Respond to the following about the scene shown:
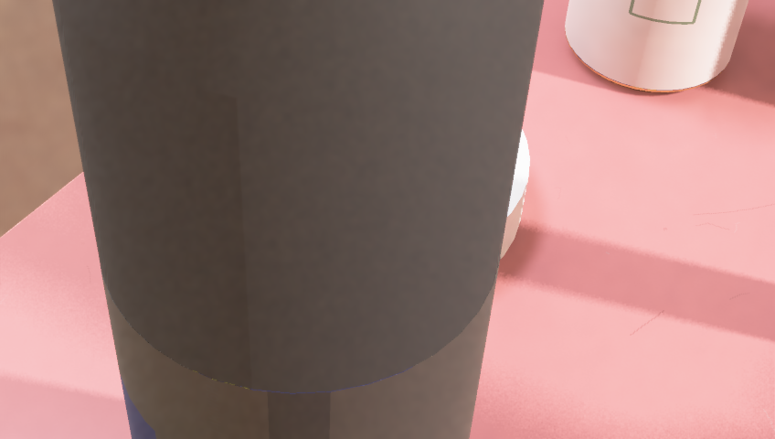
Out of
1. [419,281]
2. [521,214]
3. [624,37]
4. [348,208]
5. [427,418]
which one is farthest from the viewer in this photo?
[624,37]

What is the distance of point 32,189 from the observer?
0.999 meters

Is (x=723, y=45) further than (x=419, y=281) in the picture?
Yes

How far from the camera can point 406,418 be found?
0.894 feet

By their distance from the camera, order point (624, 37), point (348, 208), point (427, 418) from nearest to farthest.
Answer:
point (348, 208)
point (427, 418)
point (624, 37)

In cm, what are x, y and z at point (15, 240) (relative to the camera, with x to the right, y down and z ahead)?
(-13.9, 0.8, 48.0)

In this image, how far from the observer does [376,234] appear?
0.222m

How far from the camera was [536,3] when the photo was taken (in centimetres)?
21.5

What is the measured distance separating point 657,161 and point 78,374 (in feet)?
0.800

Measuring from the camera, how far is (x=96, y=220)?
25.2 centimetres

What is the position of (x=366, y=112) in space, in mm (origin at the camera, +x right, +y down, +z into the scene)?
(-3, -17, 200)

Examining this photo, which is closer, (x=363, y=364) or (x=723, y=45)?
(x=363, y=364)

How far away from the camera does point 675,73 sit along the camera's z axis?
53.9 cm

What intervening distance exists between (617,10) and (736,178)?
3.28 inches

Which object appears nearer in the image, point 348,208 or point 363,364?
point 348,208

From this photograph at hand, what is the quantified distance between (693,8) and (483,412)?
0.190 metres

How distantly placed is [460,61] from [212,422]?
0.104 metres

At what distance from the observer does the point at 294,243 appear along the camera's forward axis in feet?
0.723

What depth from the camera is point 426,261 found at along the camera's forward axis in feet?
0.773

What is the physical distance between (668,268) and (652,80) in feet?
0.313

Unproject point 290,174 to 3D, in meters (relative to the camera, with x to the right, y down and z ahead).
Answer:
(-0.016, -0.007, 0.208)

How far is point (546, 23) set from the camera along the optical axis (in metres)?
0.580

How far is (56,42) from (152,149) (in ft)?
2.510
